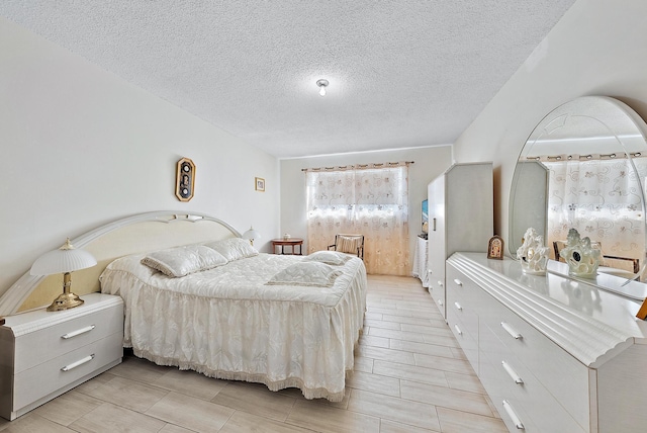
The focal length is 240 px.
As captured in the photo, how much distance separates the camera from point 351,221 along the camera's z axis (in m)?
5.12

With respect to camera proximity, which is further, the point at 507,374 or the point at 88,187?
the point at 88,187

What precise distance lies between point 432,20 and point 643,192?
1.53m

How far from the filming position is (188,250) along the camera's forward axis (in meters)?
2.50

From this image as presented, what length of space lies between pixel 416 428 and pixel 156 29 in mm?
3137

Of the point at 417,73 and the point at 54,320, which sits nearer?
the point at 54,320

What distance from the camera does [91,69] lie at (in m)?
2.12

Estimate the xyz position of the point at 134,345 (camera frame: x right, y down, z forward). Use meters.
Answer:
(-1.60, 1.10, 2.03)

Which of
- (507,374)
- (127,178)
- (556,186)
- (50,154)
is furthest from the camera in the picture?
(127,178)

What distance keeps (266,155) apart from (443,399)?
4.74 metres

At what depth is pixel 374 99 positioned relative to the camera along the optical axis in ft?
9.07

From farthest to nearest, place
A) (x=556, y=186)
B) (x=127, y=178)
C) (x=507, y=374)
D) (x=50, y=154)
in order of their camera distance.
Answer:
(x=127, y=178)
(x=50, y=154)
(x=556, y=186)
(x=507, y=374)

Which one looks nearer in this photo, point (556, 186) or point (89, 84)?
point (556, 186)

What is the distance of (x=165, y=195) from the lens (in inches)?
110

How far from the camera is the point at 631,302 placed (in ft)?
3.32

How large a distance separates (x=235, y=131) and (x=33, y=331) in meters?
3.09

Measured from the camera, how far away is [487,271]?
175cm

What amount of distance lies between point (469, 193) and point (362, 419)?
2266mm

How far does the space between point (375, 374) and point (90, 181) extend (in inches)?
116

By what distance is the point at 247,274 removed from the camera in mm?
2297

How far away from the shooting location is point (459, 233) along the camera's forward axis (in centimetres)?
258

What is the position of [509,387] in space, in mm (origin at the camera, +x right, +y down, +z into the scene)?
(1014, 937, 1302)

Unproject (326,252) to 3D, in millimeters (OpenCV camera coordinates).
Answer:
(29, 417, 2764)
